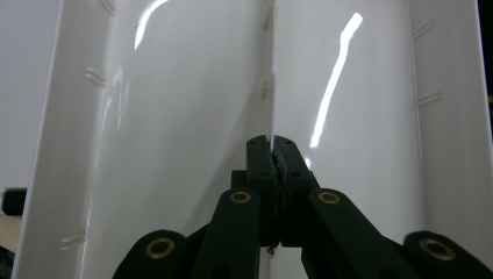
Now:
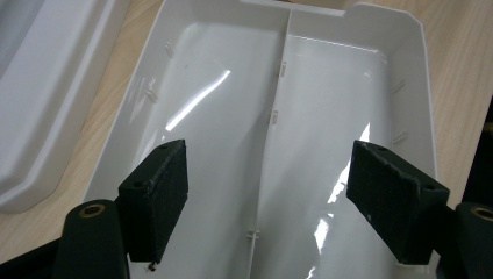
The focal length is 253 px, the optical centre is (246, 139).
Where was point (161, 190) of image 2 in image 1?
on the gripper
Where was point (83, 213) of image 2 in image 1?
on the gripper
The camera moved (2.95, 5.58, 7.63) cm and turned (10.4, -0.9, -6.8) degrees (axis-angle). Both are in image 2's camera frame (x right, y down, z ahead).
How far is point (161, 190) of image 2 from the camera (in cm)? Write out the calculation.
Same point in image 1: it moves with the camera, so can't triangulate
Depth ≈ 7.4 cm
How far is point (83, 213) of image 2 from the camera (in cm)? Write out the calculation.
Same point in image 1: it moves with the camera, so can't triangulate
Depth ≈ 6.5 cm
